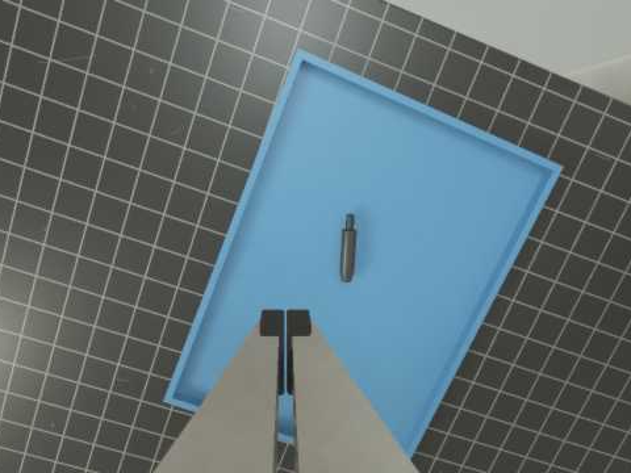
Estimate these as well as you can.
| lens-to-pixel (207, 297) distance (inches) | 10.5 |
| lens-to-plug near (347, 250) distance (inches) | 10.6 |
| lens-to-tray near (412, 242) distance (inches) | 11.2 |
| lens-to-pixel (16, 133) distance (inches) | 9.5 |
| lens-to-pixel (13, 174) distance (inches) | 9.7 |
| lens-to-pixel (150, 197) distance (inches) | 10.2 |
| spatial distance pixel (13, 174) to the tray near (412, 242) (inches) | 10.9 |
